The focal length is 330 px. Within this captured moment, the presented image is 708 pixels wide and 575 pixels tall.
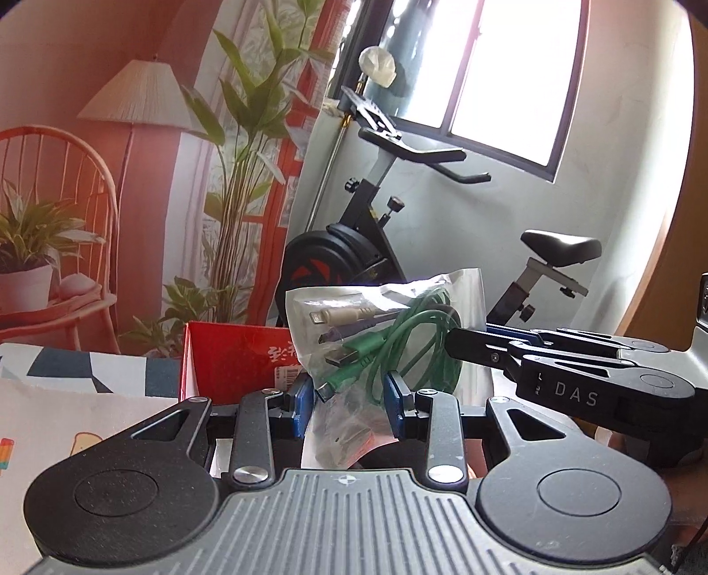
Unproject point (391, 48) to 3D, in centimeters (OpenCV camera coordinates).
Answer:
(22.2, -127.8, 132.4)

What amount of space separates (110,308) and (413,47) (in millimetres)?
1671

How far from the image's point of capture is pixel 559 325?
1.042 m

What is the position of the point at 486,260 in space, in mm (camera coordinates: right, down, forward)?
(506, -141, 1133)

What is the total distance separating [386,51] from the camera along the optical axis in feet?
4.026

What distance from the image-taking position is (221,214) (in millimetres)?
725

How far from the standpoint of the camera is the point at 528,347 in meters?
0.152

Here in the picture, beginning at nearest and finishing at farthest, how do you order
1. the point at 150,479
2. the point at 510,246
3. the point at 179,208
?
the point at 150,479 < the point at 179,208 < the point at 510,246

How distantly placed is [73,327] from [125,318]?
13.5cm

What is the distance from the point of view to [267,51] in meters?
0.582

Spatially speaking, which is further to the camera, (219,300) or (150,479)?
(219,300)

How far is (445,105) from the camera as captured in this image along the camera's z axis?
124.2cm

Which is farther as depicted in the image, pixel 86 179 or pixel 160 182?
pixel 160 182

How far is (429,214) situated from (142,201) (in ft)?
3.355

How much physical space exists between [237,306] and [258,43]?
2.291 feet

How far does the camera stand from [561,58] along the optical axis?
90.1cm

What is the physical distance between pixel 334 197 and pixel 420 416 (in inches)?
55.39

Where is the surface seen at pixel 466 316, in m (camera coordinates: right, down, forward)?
(0.075, 0.011, 0.200)

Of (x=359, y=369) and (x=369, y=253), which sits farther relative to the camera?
(x=369, y=253)

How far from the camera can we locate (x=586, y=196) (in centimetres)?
89.6

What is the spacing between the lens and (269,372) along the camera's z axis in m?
0.374

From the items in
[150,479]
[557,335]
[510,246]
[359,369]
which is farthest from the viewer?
[510,246]

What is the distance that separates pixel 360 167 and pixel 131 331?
3.598 ft
